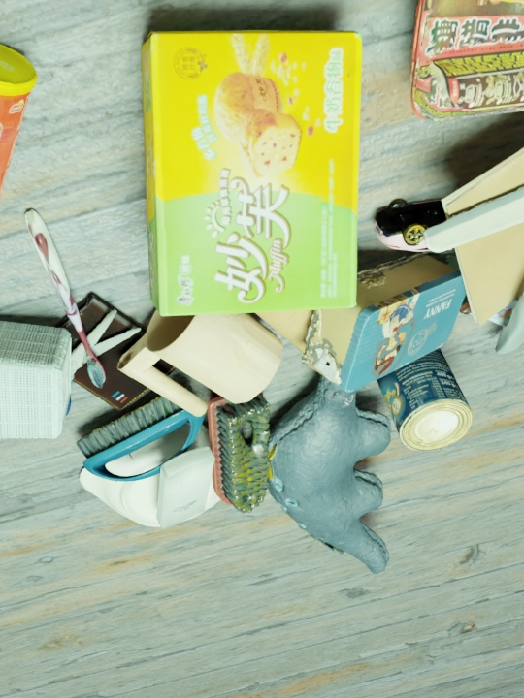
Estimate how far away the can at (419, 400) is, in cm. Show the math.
Opposite edges: (406, 365), (447, 446)
Physical size parallel to the image plane ≈ 9.2 cm
Apparent size = sqrt((447 - 406)^2 + (446 - 365)^2) = 91 px
Focal length ≈ 890 px
Depth = focal length * physical size / apparent size = 890 * 9.2 / 91 = 90.0 cm
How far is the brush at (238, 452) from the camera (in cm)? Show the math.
Opposite edges: (241, 403), (241, 511)
Physical size parallel to the image plane ≈ 11.6 cm
Apparent size = 511 - 403 = 108 px
Depth = focal length * physical size / apparent size = 890 * 11.6 / 108 = 95.6 cm
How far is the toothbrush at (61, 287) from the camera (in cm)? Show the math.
Opposite edges: (29, 208), (102, 386)
Physical size parallel to the image plane ≈ 17.5 cm
Apparent size = sqrt((102 - 29)^2 + (386 - 208)^2) = 192 px
Depth = focal length * physical size / apparent size = 890 * 17.5 / 192 = 81.1 cm
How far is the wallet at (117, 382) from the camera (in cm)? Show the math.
Opposite edges: (113, 305), (113, 409)
Physical size parallel to the image plane ≈ 10.2 cm
Apparent size = 409 - 305 = 104 px
Depth = focal length * physical size / apparent size = 890 * 10.2 / 104 = 87.3 cm
